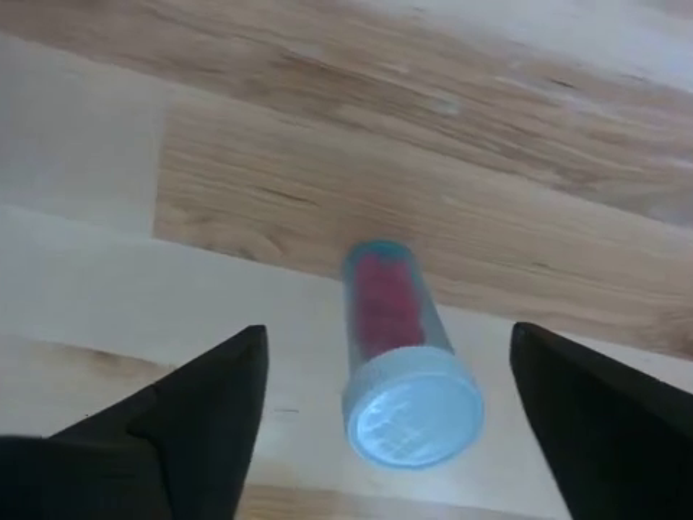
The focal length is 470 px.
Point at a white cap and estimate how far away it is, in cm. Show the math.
Location: (403, 379)
Endpoints: (342, 408), (482, 408)
Size in the image = 482 − 342 = 140 px
Real size ≈ 2.6 cm
Depth = focal length × real size / size in the image = 470 × 2.6 / 140 = 8.7 cm
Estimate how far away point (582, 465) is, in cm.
7.9
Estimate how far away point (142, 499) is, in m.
0.054
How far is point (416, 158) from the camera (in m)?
0.127
